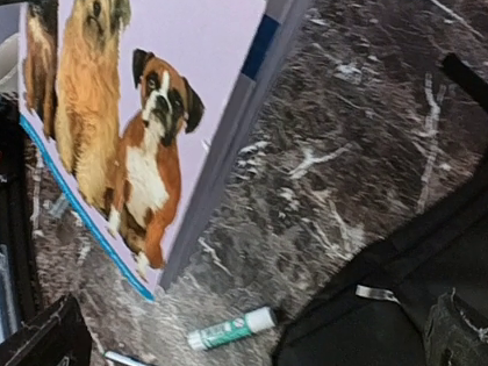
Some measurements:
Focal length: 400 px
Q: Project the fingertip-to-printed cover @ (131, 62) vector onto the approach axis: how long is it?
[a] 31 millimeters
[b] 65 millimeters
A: [b]
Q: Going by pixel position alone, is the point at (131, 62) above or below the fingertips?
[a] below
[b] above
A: [b]
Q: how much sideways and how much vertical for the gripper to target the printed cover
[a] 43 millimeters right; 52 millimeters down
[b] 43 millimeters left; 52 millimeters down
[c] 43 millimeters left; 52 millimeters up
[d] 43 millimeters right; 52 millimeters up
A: [c]
